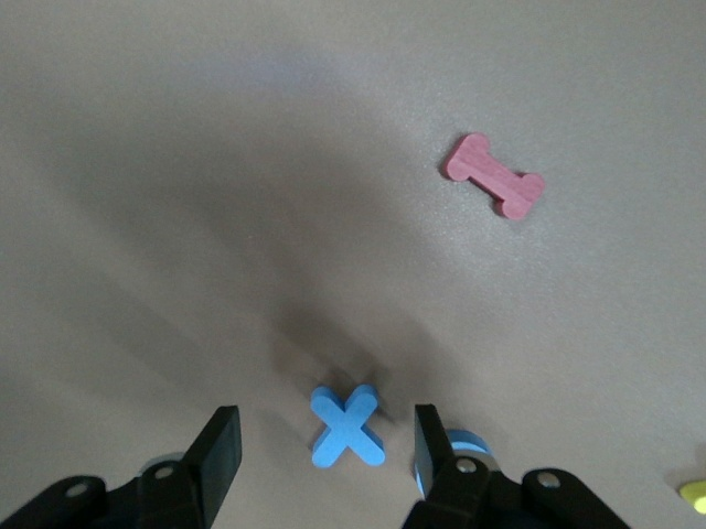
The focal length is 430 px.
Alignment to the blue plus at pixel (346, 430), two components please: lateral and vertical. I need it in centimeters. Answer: 0.8 centimetres to the right, 0.3 centimetres down.
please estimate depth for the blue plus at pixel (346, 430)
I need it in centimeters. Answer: About 16.2 centimetres.
